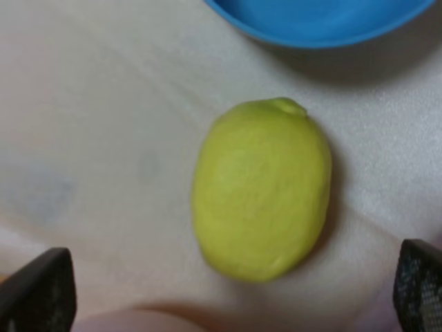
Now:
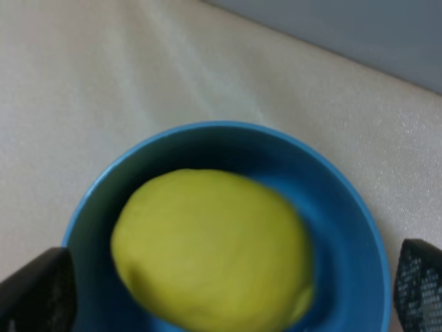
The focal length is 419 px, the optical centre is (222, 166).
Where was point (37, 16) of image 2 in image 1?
out of view
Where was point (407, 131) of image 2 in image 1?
out of view
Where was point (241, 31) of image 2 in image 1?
out of view
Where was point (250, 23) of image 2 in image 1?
out of view
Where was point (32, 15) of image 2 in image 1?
out of view
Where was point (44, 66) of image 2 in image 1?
out of view
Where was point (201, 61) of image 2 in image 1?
out of view
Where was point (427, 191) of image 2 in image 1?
out of view
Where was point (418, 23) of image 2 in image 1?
out of view
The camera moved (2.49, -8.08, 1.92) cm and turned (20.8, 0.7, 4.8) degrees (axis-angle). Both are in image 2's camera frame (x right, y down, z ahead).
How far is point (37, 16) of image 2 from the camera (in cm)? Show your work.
In image 1: out of view, so can't triangulate
Estimated depth: about 22.5 cm
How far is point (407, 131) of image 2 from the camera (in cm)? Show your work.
In image 1: out of view, so can't triangulate
Estimated depth: about 20.2 cm
